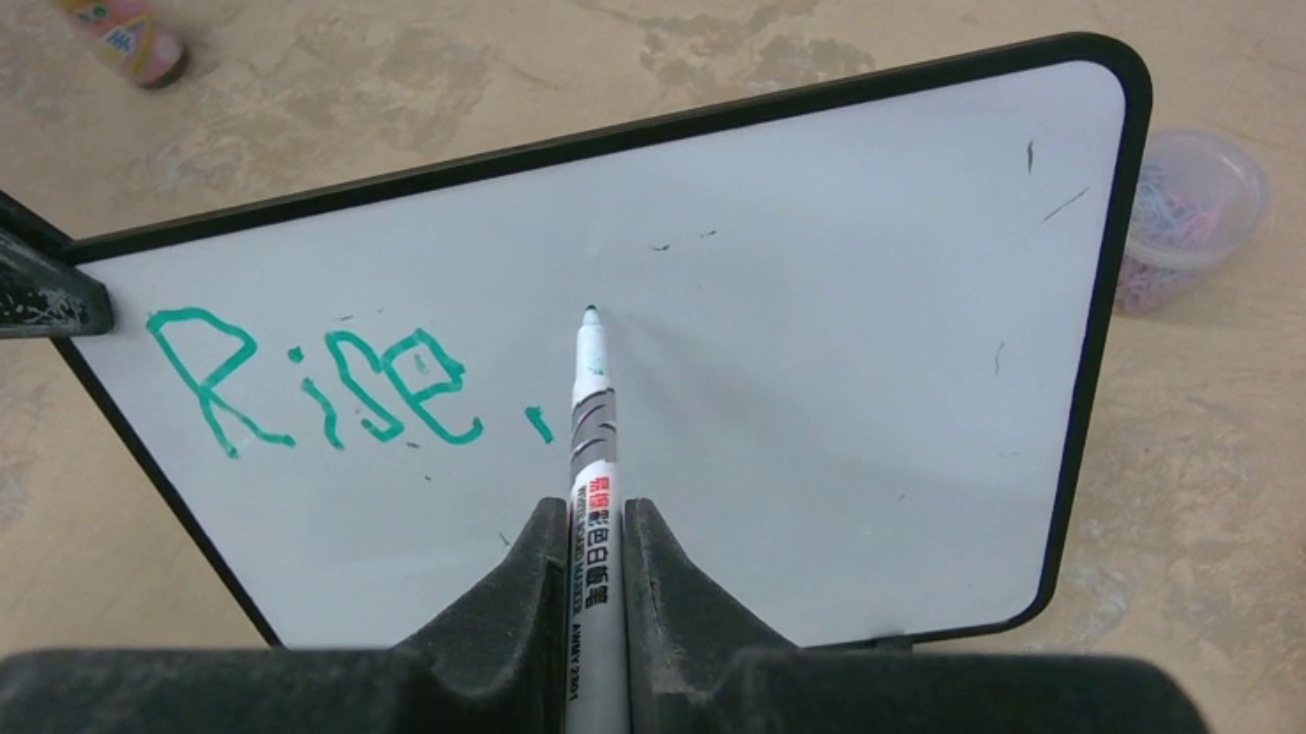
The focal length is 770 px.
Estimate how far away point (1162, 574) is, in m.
0.310
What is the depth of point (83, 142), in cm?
48.2
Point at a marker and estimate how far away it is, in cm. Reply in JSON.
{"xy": [595, 537], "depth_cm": 11.8}
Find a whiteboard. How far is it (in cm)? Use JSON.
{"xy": [833, 256], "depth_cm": 20.5}
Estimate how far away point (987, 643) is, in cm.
31.4
